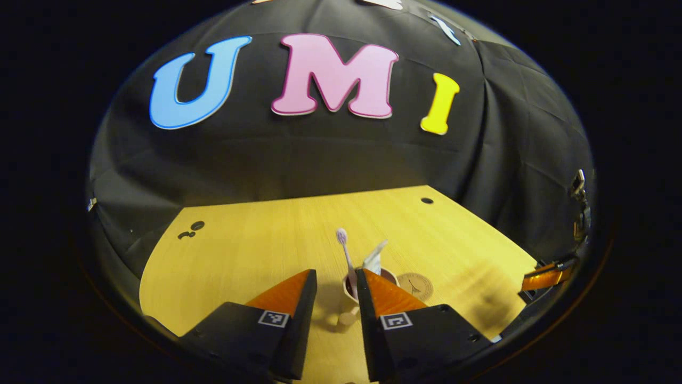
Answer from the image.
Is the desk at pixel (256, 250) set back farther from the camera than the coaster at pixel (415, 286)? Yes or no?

Yes

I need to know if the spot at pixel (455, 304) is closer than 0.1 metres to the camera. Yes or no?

No

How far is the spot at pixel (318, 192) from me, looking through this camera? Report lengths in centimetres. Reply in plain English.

In camera coordinates, the spot at pixel (318, 192) has a depth of 58.2 centimetres.

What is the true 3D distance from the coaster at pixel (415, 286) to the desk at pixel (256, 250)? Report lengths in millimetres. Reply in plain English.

A straight line from the coaster at pixel (415, 286) to the desk at pixel (256, 250) would be 360 millimetres long.

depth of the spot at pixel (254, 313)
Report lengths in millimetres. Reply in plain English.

Along the camera's viewing axis, the spot at pixel (254, 313) is 61 millimetres out.

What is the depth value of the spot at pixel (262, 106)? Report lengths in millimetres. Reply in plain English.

Relative to the camera, the spot at pixel (262, 106) sits at a depth of 342 millimetres.

